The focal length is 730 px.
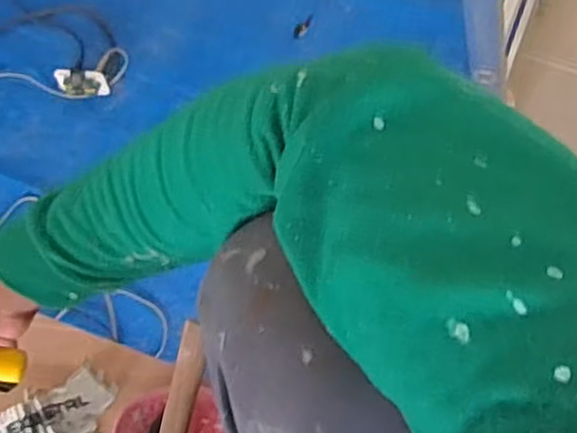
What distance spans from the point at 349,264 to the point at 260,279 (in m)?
0.058

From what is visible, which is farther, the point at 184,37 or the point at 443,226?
the point at 184,37

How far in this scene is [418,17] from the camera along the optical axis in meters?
1.722

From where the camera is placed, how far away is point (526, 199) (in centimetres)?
24.3

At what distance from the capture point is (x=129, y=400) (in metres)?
0.799

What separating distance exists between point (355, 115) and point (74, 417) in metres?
0.605

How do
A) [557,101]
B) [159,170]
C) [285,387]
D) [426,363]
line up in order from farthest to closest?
[557,101] > [159,170] > [285,387] > [426,363]

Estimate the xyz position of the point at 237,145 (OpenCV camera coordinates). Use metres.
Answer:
(-0.023, -0.031, 0.329)

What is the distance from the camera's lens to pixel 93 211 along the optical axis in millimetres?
398

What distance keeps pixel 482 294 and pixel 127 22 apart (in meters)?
1.592

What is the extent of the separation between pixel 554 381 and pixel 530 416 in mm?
11

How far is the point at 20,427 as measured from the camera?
74.1 cm

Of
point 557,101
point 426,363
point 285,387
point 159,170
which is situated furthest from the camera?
point 557,101

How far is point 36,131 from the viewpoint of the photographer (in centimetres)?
167.3

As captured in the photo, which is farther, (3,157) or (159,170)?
(3,157)

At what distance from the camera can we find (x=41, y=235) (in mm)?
417

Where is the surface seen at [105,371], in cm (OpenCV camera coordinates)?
(-20.4, 17.3, 79.9)

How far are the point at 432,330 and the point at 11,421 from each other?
631 mm

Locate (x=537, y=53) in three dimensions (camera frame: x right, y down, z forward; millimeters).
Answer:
(549, -357, 1640)

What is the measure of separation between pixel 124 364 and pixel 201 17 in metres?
1.098

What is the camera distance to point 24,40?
1683 mm

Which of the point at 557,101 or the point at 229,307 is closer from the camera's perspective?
the point at 229,307

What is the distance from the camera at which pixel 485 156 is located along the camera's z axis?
263 millimetres
